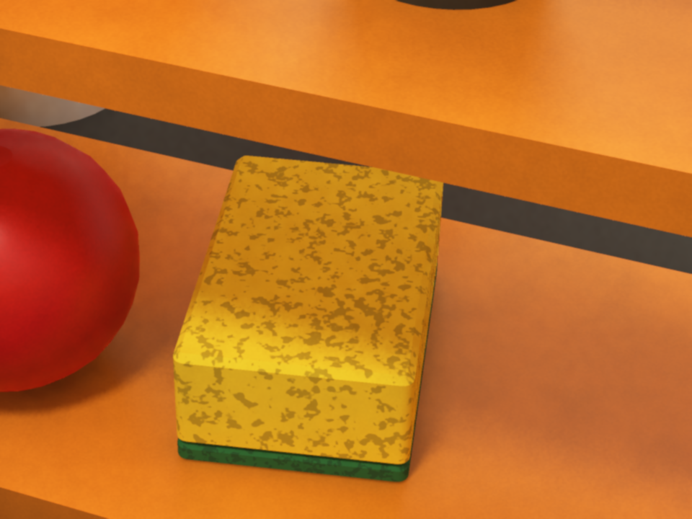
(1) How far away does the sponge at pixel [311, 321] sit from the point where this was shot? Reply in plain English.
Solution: 46.4 centimeters from the camera.
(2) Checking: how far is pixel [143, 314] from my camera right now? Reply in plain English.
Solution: The depth is 52.6 centimeters.
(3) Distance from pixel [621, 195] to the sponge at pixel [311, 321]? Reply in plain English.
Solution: Just about 14.5 centimeters.
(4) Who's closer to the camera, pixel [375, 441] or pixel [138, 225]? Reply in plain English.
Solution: Pixel [375, 441], I think.
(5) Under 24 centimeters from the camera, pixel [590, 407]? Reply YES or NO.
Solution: NO.
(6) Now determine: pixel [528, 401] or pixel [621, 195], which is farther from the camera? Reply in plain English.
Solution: Pixel [528, 401] is more distant.
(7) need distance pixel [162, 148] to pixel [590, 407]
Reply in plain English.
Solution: Straight line: 21.3 centimeters.
